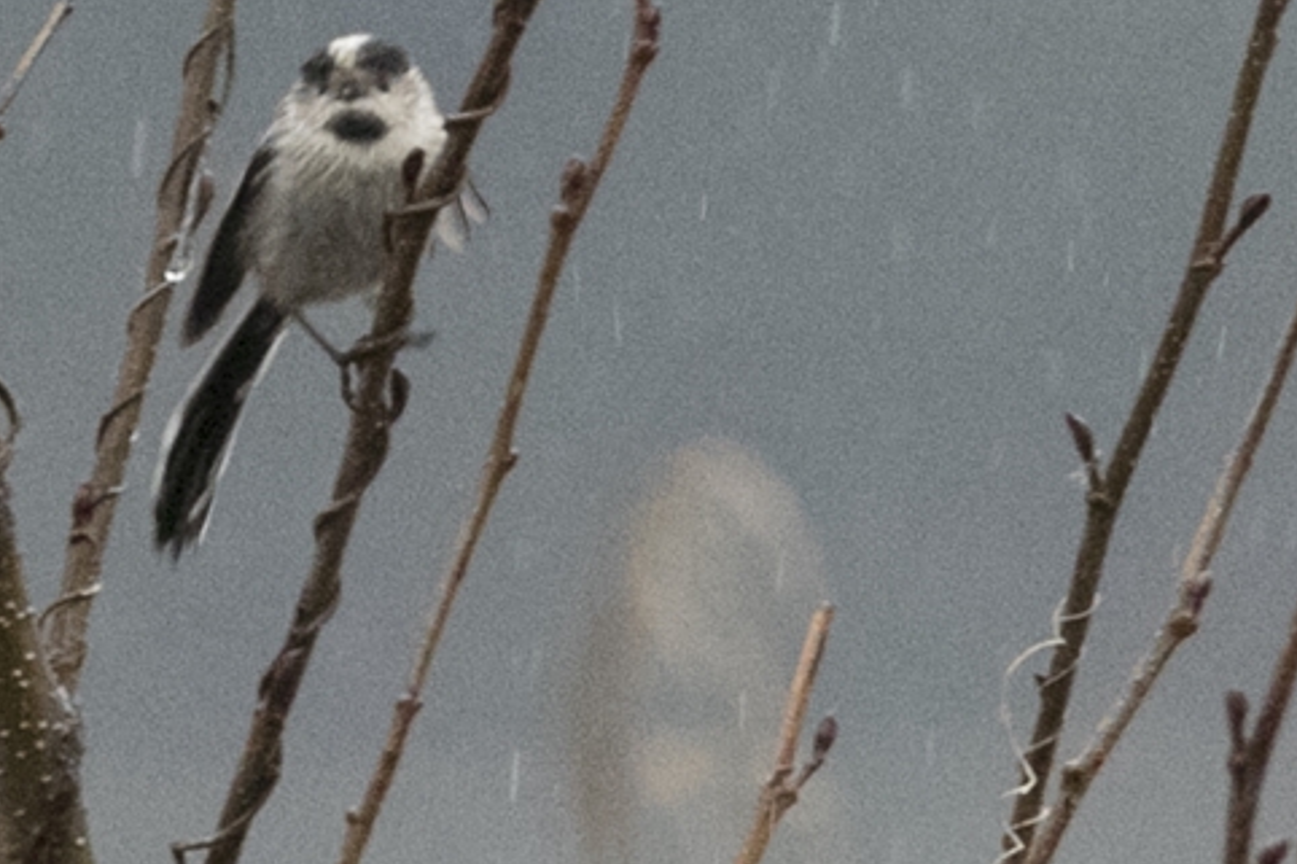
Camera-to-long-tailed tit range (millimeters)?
approx. 782 millimeters
